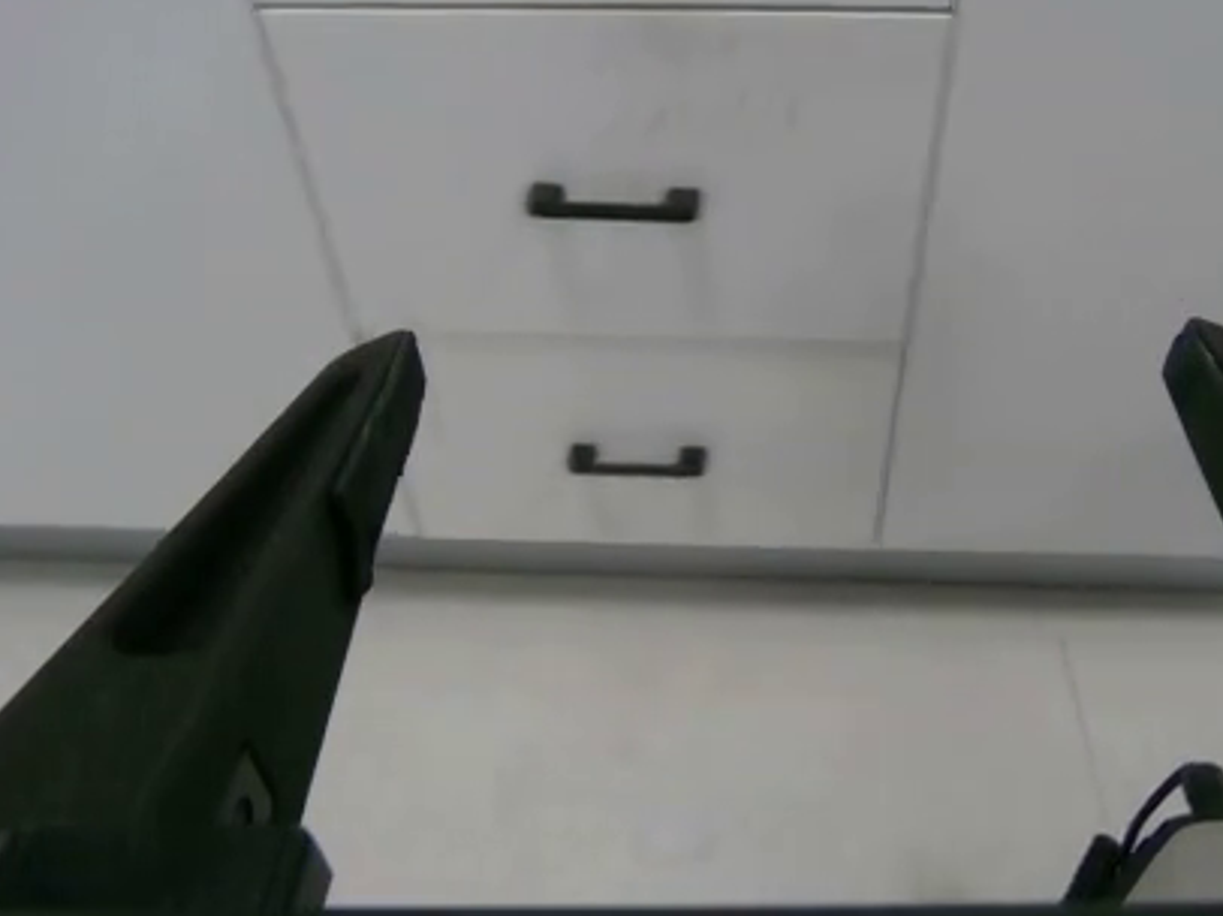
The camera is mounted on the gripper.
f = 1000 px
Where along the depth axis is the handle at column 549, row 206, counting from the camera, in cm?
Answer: 57.3
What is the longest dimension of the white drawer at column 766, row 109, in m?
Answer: 0.358
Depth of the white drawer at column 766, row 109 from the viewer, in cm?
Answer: 55.1
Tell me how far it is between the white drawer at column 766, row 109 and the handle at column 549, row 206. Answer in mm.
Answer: 135
